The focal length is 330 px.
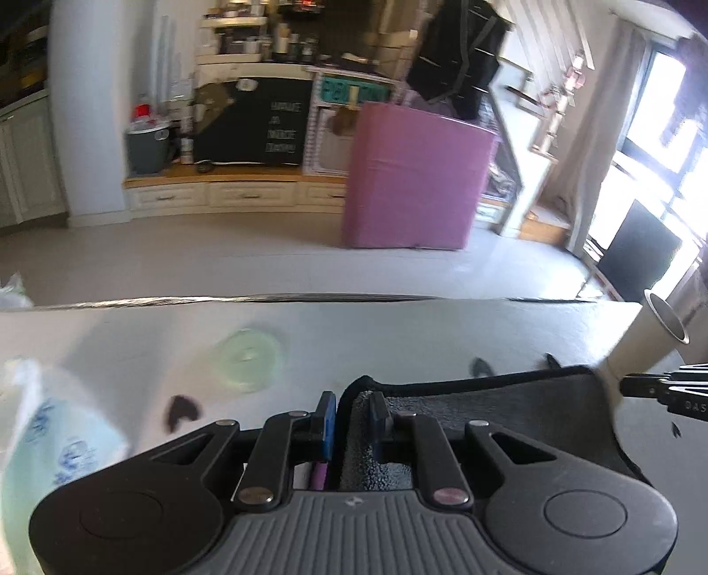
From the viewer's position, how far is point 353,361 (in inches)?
10.58

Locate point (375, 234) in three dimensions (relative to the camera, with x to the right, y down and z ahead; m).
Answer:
(0.114, -0.442, 1.616)

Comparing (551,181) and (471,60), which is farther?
(551,181)

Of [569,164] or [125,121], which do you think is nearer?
[125,121]

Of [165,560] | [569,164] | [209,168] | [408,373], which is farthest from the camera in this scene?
[569,164]

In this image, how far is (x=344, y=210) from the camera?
1.578m

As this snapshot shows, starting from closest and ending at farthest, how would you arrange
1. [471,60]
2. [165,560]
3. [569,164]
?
[165,560] → [471,60] → [569,164]

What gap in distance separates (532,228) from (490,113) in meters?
1.009

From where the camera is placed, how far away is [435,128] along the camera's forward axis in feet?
4.272

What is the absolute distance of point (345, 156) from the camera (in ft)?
5.073

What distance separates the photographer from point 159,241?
1420 mm

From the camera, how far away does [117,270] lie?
1241 millimetres

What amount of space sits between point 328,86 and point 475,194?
0.949 metres

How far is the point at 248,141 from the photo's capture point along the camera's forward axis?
145.7 centimetres

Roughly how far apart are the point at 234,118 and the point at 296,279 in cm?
91.1

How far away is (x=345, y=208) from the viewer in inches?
61.68

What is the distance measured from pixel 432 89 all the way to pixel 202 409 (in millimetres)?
1682

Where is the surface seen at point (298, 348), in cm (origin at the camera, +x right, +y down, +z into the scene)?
(-4.5, 2.1, 26.7)

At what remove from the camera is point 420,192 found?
151.6 centimetres

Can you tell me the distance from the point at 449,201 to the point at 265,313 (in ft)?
5.127

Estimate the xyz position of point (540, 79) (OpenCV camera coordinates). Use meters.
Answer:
(1.083, -1.404, 1.279)

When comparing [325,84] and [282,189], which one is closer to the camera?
[325,84]

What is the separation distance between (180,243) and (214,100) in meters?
0.747
